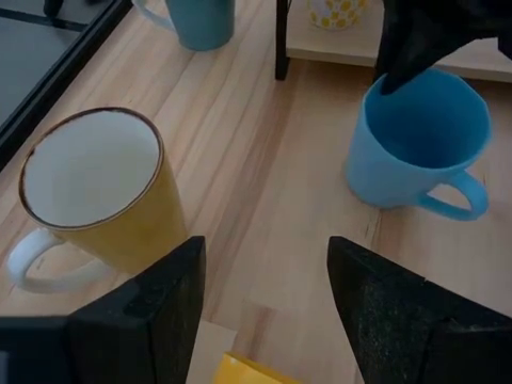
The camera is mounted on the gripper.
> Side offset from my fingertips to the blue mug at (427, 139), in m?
0.149m to the right
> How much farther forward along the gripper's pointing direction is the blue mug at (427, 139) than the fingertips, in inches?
7.8in
